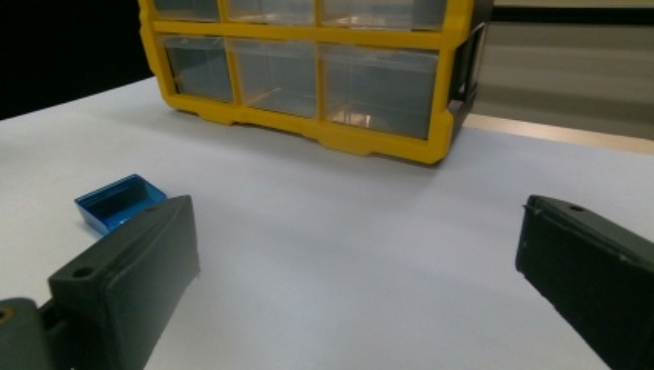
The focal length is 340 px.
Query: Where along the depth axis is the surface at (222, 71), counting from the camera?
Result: 40.9 centimeters.
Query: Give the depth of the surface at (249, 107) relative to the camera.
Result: 41.4 centimeters.
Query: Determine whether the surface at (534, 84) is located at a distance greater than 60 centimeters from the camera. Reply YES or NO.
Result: YES.
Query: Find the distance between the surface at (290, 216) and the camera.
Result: 26.7 centimeters.
